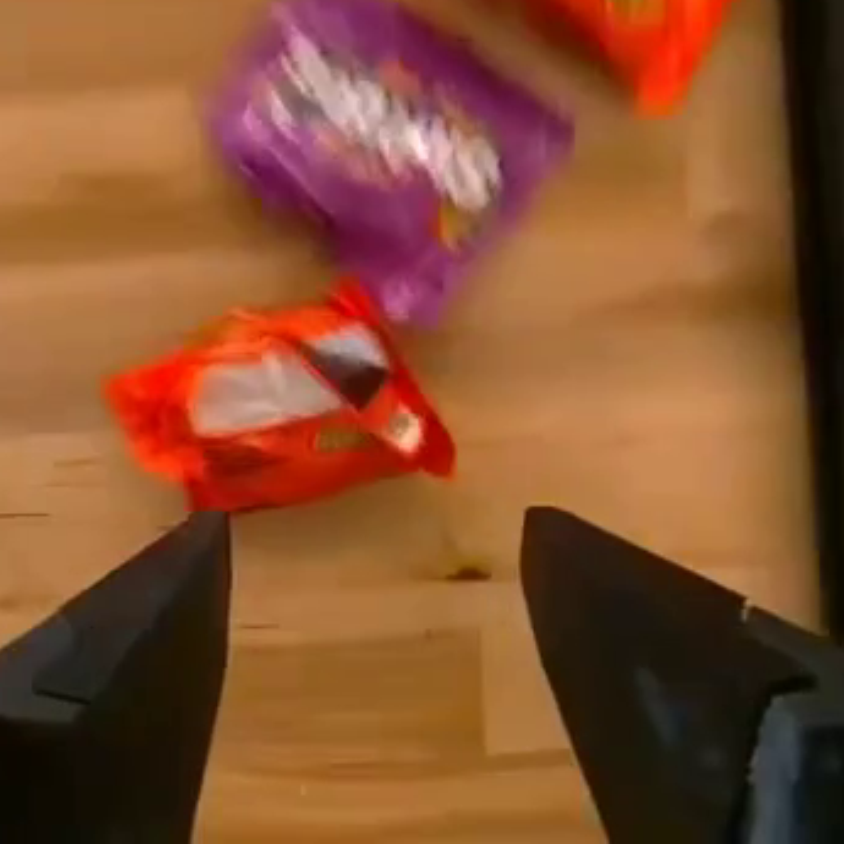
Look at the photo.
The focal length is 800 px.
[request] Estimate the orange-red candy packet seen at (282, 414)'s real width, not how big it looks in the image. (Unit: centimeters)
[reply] 4.5
